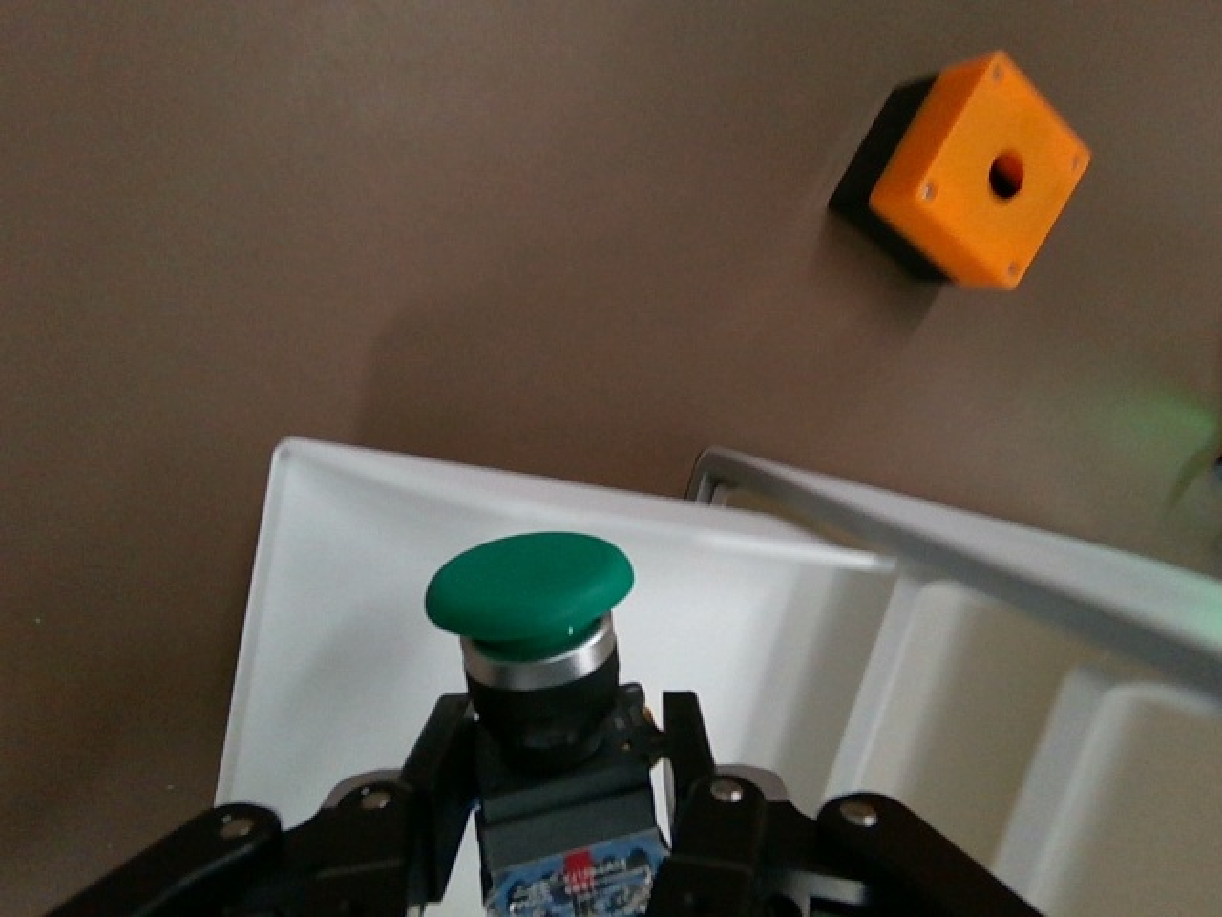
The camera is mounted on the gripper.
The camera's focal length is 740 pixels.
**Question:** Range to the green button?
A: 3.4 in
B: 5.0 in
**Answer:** B: 5.0 in

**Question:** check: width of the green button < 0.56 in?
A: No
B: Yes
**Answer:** A: No

